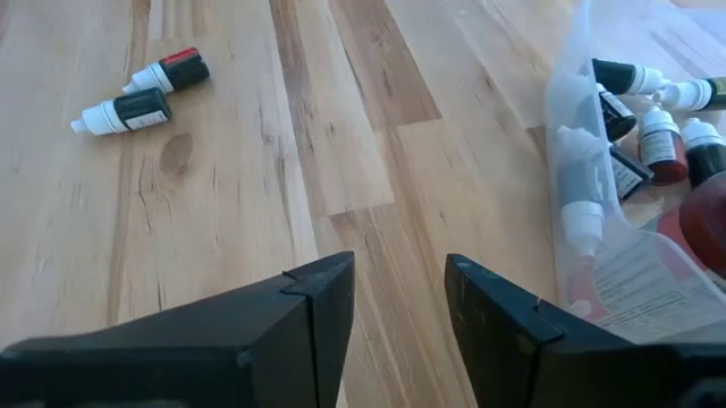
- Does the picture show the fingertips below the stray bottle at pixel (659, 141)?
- Yes.
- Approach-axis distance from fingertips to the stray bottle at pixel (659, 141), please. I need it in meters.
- 0.090 m.
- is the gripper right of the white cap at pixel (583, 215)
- No.
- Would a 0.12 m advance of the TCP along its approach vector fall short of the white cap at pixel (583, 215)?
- No.
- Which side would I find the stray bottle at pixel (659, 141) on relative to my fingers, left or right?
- Right.
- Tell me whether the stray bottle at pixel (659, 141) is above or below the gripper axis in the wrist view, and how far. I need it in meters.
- Up 0.021 m.
